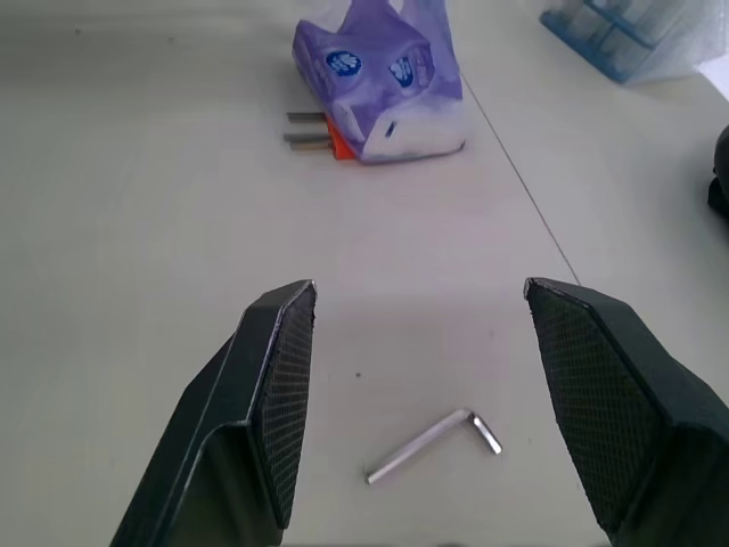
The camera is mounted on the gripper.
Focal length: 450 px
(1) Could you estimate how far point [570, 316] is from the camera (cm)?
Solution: I'd estimate 8.1 cm.
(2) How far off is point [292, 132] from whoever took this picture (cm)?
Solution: About 31.8 cm from the camera.
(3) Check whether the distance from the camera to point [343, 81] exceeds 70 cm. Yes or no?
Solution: no
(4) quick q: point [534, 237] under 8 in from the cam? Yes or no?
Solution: no
